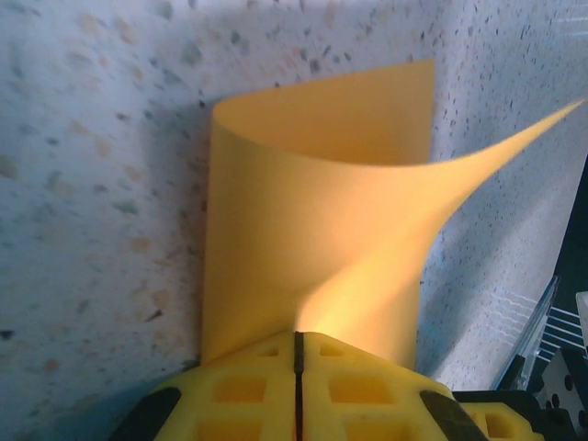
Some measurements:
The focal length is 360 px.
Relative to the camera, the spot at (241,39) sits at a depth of 61 millimeters.
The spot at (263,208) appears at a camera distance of 70 millimeters.
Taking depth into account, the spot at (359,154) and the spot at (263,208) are 35 millimeters apart.
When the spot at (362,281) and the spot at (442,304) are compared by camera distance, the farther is the spot at (442,304).
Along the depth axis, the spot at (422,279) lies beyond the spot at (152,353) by 87 millimeters.
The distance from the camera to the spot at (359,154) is 92 millimeters.
